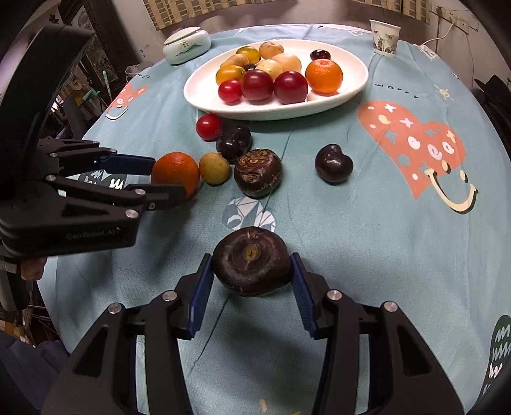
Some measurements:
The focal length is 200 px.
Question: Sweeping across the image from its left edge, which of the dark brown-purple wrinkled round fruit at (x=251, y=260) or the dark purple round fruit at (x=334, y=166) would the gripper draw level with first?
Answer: the dark brown-purple wrinkled round fruit

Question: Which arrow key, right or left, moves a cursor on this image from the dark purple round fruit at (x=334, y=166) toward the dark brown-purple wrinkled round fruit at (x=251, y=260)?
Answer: left

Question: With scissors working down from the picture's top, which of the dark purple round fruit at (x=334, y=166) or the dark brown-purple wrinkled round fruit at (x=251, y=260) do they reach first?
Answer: the dark purple round fruit

